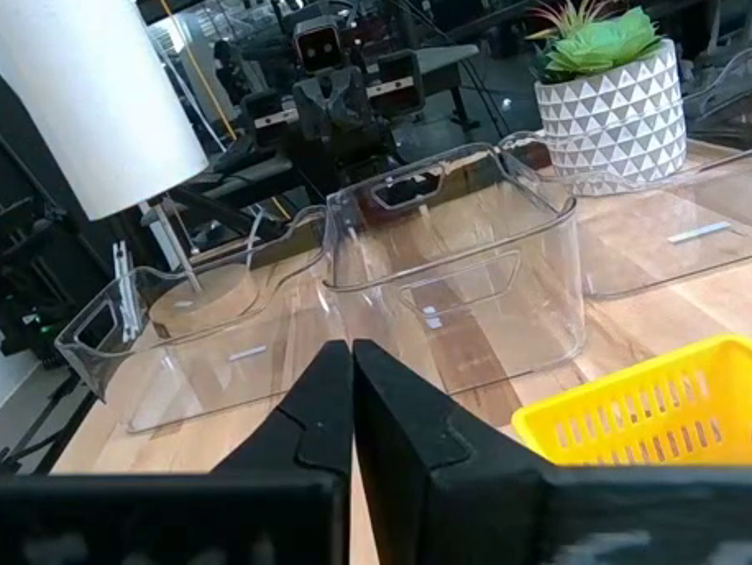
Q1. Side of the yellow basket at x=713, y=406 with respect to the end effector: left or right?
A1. Right

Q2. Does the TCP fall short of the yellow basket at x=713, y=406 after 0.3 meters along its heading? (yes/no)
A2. No

